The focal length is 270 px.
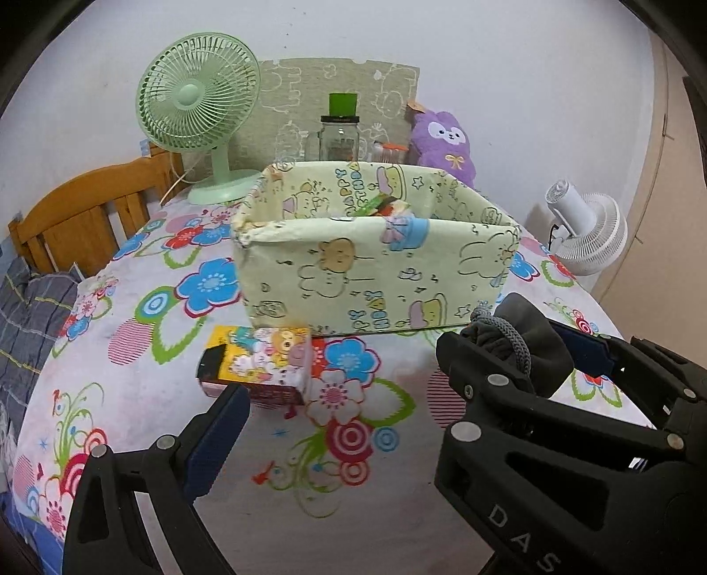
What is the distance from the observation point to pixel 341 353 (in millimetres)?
201

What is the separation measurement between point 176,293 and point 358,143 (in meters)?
0.406

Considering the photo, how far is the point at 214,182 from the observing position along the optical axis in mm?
454

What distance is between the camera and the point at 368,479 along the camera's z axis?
134 millimetres

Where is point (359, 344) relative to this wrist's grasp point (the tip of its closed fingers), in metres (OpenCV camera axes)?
(0.002, -0.008, 0.077)

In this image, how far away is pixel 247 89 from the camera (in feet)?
0.949

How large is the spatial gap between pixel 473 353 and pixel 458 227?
0.090 m

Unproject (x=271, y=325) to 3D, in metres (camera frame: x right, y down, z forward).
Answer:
(-0.060, 0.011, 0.186)

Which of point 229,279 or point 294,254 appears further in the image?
point 229,279

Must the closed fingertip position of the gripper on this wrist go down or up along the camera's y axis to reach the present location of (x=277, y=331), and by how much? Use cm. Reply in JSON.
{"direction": "up", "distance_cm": 2.0}

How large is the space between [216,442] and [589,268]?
2.792 feet

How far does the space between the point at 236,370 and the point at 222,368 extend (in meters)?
0.010

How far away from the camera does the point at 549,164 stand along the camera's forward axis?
0.601 m

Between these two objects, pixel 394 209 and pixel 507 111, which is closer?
pixel 394 209

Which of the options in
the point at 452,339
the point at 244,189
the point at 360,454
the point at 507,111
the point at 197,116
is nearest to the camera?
the point at 452,339

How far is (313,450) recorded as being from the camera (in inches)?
5.73

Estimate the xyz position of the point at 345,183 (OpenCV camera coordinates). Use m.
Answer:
(-0.012, -0.131, 0.263)

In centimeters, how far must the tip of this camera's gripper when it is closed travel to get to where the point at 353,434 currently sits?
4.9

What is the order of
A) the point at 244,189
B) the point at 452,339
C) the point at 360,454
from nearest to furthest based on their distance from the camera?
1. the point at 452,339
2. the point at 360,454
3. the point at 244,189

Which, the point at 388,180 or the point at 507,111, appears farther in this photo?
the point at 507,111

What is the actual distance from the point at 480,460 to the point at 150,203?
81.8cm

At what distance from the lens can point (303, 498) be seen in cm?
12.3

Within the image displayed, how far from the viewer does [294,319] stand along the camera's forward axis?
18.2 cm

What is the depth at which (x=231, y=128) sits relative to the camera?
33.5cm

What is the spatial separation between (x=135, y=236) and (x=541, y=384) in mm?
542

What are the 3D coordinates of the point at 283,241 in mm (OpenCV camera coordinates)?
(-38, -36, 138)

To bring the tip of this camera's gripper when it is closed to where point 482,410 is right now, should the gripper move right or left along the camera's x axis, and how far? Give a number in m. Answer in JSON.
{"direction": "right", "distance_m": 0.036}
